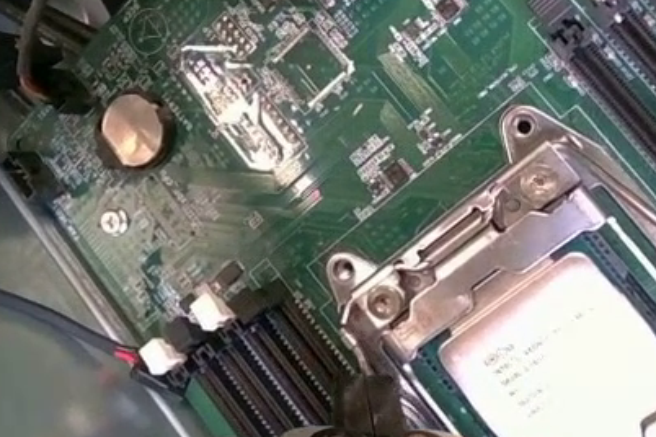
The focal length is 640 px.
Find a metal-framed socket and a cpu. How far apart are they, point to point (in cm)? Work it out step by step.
Metal-framed socket: pixel (438, 266), depth: about 15.3 cm
Cpu: pixel (578, 356), depth: about 14.3 cm
Difference in the image plane: about 3.5 cm
Depth difference = 15.3 - 14.3 = 1.0 cm
Total distance = sqrt(difference in the image plane^2 + depth difference^2) = sqrt(3.5^2 + 1.0^2) = 3.6 cm
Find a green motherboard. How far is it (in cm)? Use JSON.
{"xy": [333, 54], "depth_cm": 16.1}
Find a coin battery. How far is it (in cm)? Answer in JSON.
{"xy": [134, 131], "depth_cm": 17.6}
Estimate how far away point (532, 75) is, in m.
0.15
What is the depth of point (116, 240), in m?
0.19
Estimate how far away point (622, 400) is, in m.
0.14
